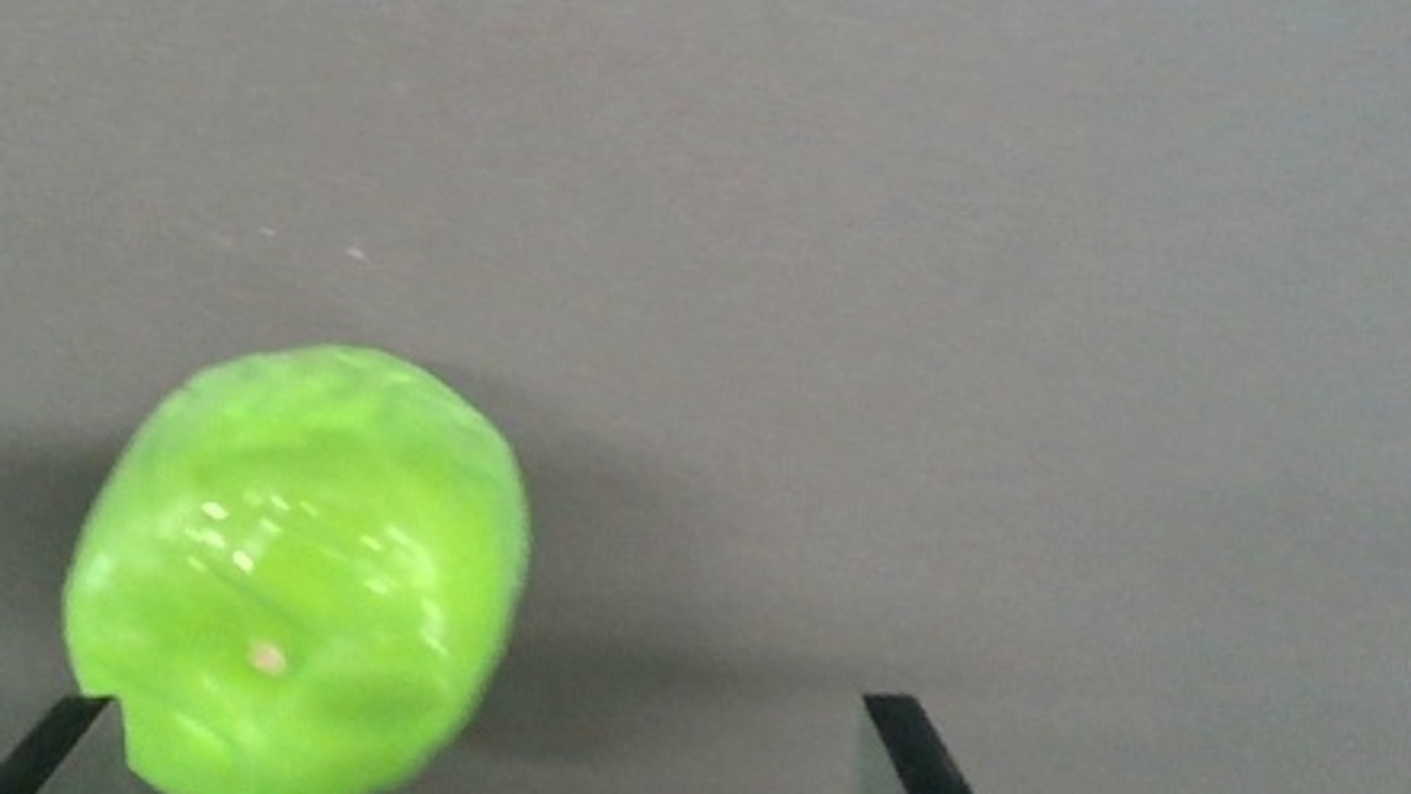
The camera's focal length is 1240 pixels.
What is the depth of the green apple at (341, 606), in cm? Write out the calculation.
Real size ≈ 6.7 cm
Edge pixels: (104, 487), (490, 681)
Size in pixels = sqrt((490 - 104)^2 + (681 - 487)^2) = 432 px
Depth = focal length * real size / size in pixels = 1240 * 6.7 / 432 = 19.2 cm
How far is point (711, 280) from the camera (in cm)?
24.1
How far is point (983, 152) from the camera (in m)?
0.240
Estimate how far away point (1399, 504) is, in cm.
25.6
